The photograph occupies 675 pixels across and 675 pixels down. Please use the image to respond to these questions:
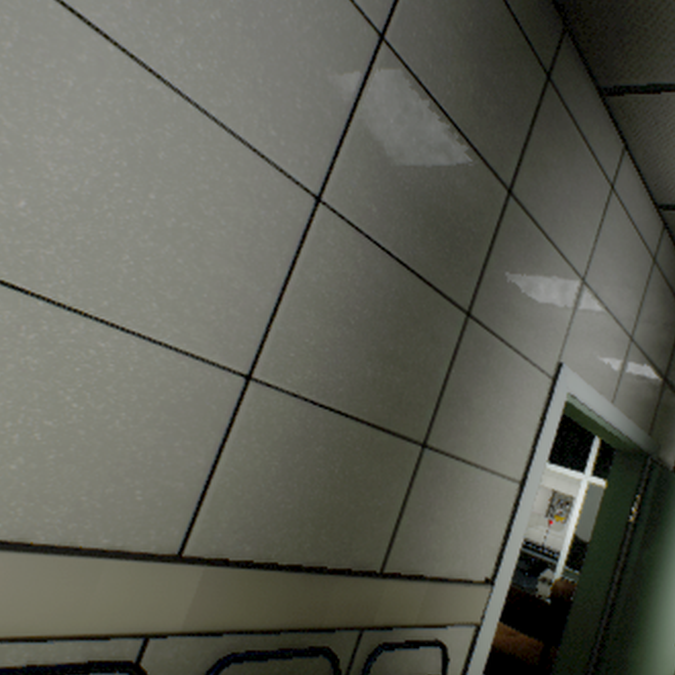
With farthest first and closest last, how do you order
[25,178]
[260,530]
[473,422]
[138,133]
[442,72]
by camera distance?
[473,422] → [442,72] → [260,530] → [138,133] → [25,178]

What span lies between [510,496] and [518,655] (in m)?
2.17

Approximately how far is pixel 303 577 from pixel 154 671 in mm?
422

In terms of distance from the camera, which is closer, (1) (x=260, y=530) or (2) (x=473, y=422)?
(1) (x=260, y=530)

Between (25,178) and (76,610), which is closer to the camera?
(25,178)

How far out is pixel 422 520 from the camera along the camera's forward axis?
2.29m

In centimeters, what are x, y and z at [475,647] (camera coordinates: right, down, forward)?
(59, 131, 268)

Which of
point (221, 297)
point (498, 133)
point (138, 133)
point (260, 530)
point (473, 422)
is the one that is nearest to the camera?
point (138, 133)

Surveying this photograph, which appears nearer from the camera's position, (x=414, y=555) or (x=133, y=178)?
(x=133, y=178)

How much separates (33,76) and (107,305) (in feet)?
1.38

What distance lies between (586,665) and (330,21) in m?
3.90

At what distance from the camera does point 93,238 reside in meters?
1.34

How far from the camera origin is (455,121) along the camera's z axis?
206 cm

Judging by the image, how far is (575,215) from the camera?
2.76m

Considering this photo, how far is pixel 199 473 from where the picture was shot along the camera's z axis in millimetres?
1595

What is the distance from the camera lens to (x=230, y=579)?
1.64 m

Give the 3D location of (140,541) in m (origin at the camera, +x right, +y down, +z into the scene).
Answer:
(-0.42, 0.45, 1.51)

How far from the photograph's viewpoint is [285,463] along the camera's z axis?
70.1 inches

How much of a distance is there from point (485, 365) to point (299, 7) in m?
1.38

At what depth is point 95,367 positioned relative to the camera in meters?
1.38

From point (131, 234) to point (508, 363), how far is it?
161cm

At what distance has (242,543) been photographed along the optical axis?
1720 mm

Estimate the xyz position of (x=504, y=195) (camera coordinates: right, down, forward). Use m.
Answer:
(0.62, -0.52, 2.33)
